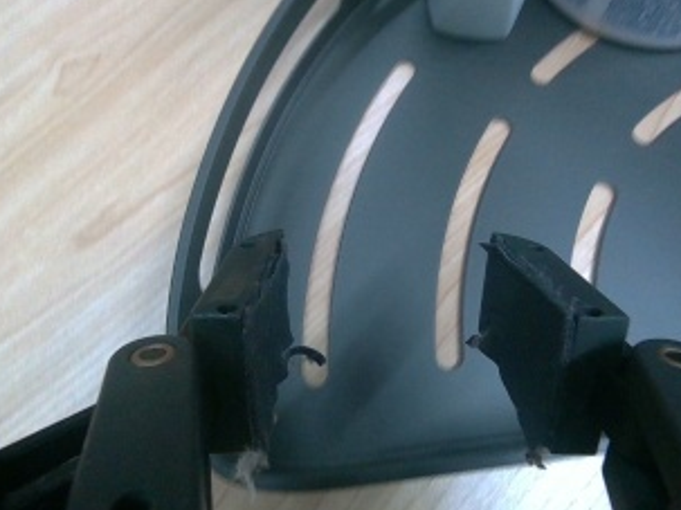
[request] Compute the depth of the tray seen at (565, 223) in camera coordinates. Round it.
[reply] 0.16 metres
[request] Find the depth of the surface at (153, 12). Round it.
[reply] 0.19 metres
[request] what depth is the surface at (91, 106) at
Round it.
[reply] 0.18 metres
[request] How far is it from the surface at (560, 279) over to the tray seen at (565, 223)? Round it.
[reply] 0.08 metres
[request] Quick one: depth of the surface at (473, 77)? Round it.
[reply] 0.17 metres
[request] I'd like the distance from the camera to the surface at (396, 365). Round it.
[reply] 0.14 metres
